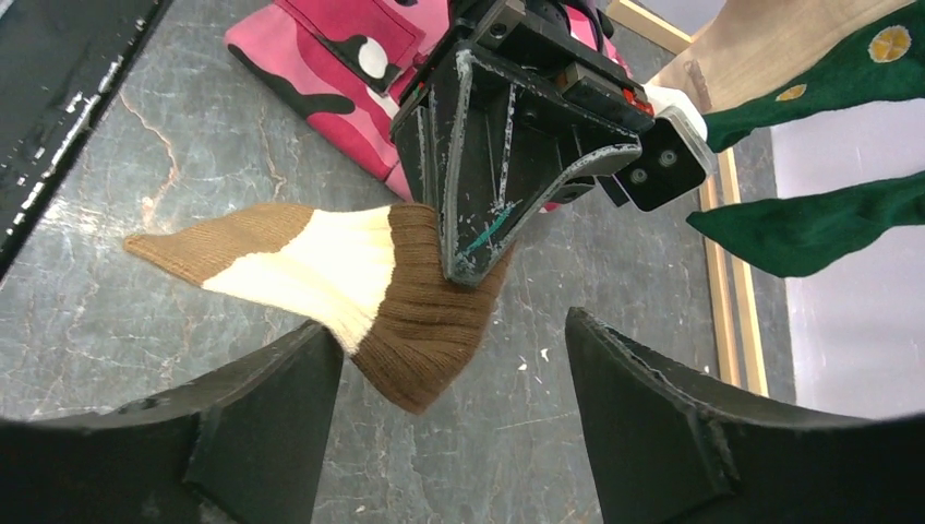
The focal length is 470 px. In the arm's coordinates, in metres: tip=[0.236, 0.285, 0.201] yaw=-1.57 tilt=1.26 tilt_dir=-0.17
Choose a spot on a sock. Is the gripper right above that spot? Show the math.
Sock: pixel (341, 268)
Going straight down, the gripper lands at: (442, 321)
Offset right in the image ≈ -0.033 m
Offset up in the image ≈ 0.016 m
Image right, in the arm's axes = (cos(yaw), sin(yaw)) = (cos(-1.57), sin(-1.57)) = (0.001, -1.000)
Image up, in the arm's axes = (-sin(yaw), cos(yaw)) = (1.000, 0.001)
Move = offset right * image right + offset up * image up = -0.033 * (0.001, -1.000) + 0.016 * (1.000, 0.001) = (0.016, 0.033) m
Target = tip + move = (0.236, 0.285) + (0.016, 0.033) = (0.252, 0.318) m
Distance to move = sqrt(0.016^2 + 0.033^2) = 0.037 m
Lined up (within 0.02 m)? 0.037 >= 0.02, so no
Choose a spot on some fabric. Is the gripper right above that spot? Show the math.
Fabric: pixel (788, 235)
Going straight down, the gripper lands at: (442, 321)
Offset right in the image ≈ 0.202 m
Offset up in the image ≈ 0.065 m
Image right, in the arm's axes = (cos(yaw), sin(yaw)) = (cos(-1.57), sin(-1.57)) = (0.001, -1.000)
Image up, in the arm's axes = (-sin(yaw), cos(yaw)) = (1.000, 0.001)
Move = offset right * image right + offset up * image up = 0.202 * (0.001, -1.000) + 0.065 * (1.000, 0.001) = (0.065, -0.202) m
Target = tip + move = (0.236, 0.285) + (0.065, -0.202) = (0.301, 0.083) m
Distance to move = sqrt(0.065^2 + (-0.202)^2) = 0.212 m
Lined up (within 0.02 m)? 0.212 >= 0.02, so no
